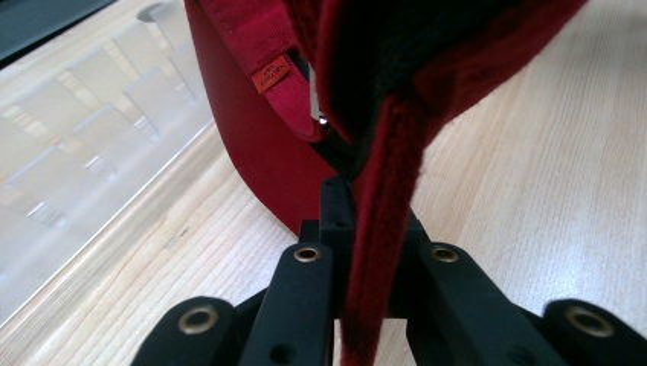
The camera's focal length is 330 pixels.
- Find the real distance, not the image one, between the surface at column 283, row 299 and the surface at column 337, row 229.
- Around 2.6 centimeters
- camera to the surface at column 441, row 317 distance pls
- Around 6.2 centimeters
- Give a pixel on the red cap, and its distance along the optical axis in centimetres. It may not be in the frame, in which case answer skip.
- column 382, row 229, 6.4 centimeters
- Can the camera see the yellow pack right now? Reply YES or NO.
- NO
